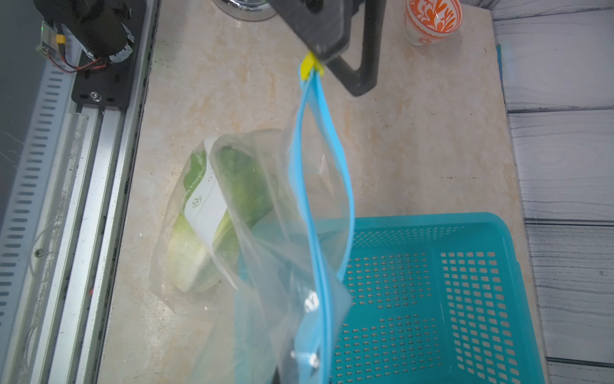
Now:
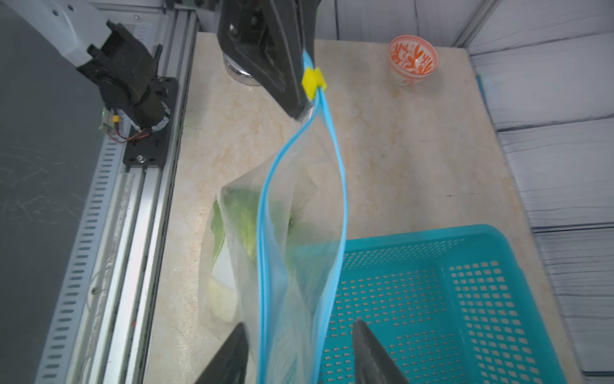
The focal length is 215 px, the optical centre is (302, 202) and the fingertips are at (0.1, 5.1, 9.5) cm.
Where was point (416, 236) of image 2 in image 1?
[415, 220]
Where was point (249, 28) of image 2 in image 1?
out of view
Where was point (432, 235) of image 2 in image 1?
[432, 219]
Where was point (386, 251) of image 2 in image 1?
[381, 233]
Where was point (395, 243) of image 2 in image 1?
[392, 226]
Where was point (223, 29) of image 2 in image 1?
out of view
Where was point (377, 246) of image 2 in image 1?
[373, 228]
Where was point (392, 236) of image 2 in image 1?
[388, 217]
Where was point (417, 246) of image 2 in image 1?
[414, 231]
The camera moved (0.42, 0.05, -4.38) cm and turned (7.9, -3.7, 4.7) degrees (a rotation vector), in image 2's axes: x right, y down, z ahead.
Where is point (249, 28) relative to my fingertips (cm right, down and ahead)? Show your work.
In image 1: out of view, so can't triangulate
Estimated depth ≈ 13.7 cm
Right of the camera ≈ -3.4 cm
Down from the camera ≈ -10.4 cm
From the fingertips = (right, down, depth) - fingertips = (-3.4, -10.4, 13.7) - (0.1, 5.1, 9.5) = (-3.5, -15.5, 4.2) cm
If I closed now, would that point be between the fingertips? no
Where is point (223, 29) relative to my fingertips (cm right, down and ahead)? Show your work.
In image 1: out of view, so can't triangulate
Estimated depth ≈ 14.2 cm
Right of the camera ≈ -5.3 cm
Down from the camera ≈ -10.7 cm
From the fingertips = (right, down, depth) - fingertips = (-5.3, -10.7, 14.2) - (0.1, 5.1, 9.5) = (-5.4, -15.8, 4.7) cm
If I closed now, would that point be between the fingertips? no
